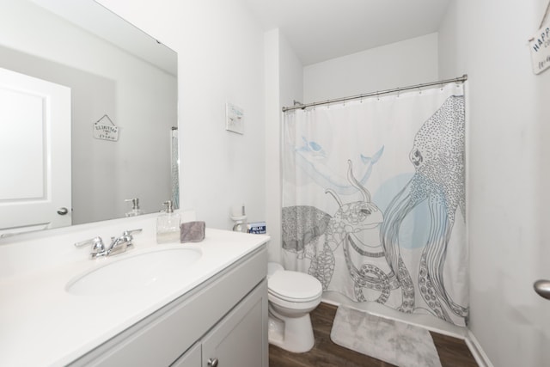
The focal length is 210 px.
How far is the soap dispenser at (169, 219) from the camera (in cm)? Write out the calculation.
Edges: (168, 200), (168, 243)
True size ≈ 20.5 cm
Size in pixels = 243 − 200 = 43 px
Distance = focal length × true size / size in pixels = 210 × 20.5 / 43 = 100.1 cm
